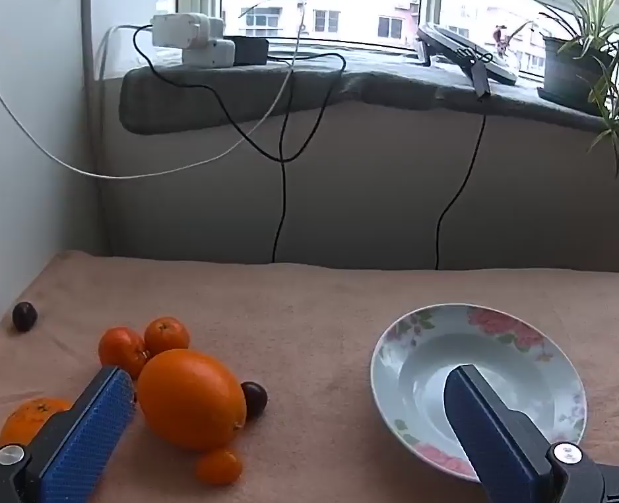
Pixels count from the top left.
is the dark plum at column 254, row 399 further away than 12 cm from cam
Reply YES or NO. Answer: YES.
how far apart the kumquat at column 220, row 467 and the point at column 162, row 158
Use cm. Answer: 42.0
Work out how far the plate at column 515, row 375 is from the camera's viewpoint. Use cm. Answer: 30.2
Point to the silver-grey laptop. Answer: Can't see any silver-grey laptop.
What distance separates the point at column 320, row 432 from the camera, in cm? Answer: 26.5
